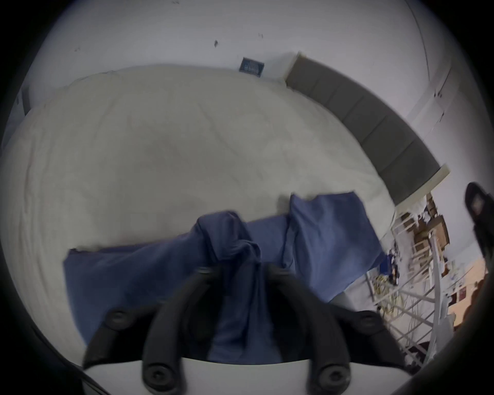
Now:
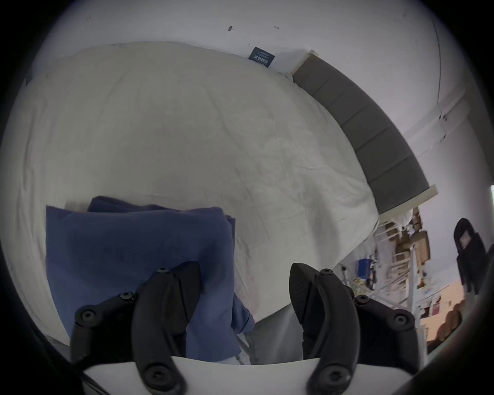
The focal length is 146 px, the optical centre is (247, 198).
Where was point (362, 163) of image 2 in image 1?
[369, 156]
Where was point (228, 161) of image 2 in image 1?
[226, 170]
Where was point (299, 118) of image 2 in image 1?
[297, 119]
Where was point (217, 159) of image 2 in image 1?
[214, 169]
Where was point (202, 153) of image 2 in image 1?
[197, 165]
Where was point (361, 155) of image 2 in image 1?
[367, 148]
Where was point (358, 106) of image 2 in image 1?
[354, 98]
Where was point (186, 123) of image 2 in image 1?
[179, 137]
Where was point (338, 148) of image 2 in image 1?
[342, 144]
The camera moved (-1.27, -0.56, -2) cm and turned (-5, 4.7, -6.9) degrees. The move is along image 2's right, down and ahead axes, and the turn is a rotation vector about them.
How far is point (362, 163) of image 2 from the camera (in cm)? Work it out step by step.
In image 1: (369, 156)
Lens distortion: too large to triangulate
Depth by eye ≈ 54.2 cm
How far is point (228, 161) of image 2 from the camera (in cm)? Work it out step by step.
In image 1: (226, 170)
Lens distortion: small
With the camera's turn undone = (226, 170) rotated by (5, -4.7, 6.9) degrees = (217, 153)
Disparity in x = 217 - 228 = -11 px
Pixels from centre = 217 - 247 = -30 px
Depth = (focal length · move right - pixels from centre · move ahead) / disparity = (146 · (-1.27) - (-30) · (-2)) / (-11) = (-185.42 - 60) / (-11) = -245.42 / (-11) = 22.3 cm
